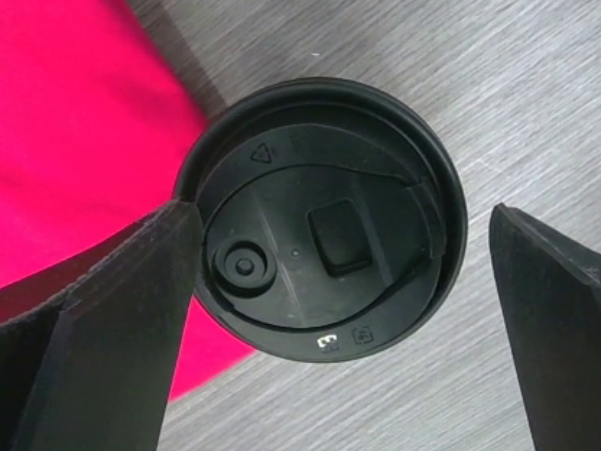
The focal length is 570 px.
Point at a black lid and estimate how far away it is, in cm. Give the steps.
Pixel: (320, 237)
Opposite edges: (300, 81), (350, 357)
Span in the image = sqrt((350 - 300)**2 + (357 - 81)**2) = 280 px
Actual span ~ 7.4 cm
Depth = focal length * actual span / span in the image = 570 * 7.4 / 280 = 15.1 cm
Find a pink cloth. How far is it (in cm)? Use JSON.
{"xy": [23, 114], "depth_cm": 23.0}
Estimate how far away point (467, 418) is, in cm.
28.9
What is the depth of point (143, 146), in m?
0.236
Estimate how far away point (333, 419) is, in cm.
29.0
